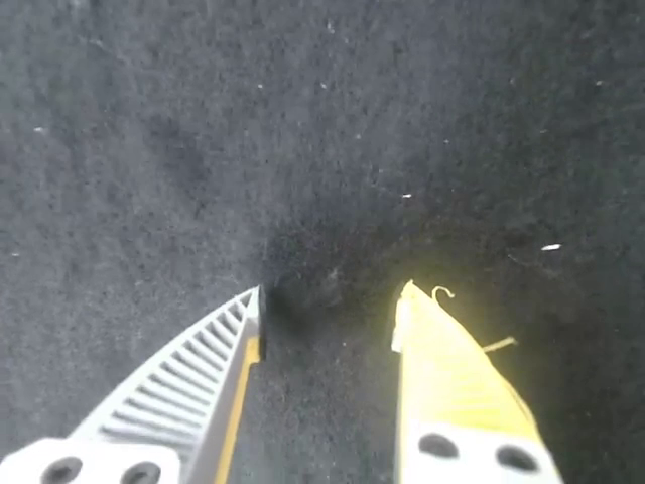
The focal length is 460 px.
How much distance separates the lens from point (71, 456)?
0.069 m

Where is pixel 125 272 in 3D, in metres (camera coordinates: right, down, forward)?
(-0.051, 0.010, 0.125)

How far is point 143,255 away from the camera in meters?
0.124

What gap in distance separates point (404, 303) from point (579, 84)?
0.225 ft

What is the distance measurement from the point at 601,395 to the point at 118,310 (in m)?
0.135

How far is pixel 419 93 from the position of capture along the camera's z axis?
4.46 inches

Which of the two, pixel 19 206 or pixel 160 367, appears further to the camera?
pixel 19 206

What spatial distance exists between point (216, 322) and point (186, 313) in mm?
23

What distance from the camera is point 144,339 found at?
12.8 cm

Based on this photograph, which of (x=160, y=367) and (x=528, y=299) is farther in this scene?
(x=528, y=299)

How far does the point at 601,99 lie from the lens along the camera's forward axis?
0.370 ft

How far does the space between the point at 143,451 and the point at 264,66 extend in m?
0.088

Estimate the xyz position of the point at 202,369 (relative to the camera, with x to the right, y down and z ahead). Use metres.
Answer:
(-0.022, 0.027, 0.093)

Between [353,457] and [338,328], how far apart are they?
39mm

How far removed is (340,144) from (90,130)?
2.54 inches

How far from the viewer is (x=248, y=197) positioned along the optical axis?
0.393 ft

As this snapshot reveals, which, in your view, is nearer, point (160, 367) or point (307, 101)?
point (160, 367)

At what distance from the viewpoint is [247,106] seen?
0.380ft

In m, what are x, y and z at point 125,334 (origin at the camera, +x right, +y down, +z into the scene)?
(-0.052, 0.028, 0.128)

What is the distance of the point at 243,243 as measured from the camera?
12.2 centimetres

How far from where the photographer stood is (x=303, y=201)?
0.391 feet
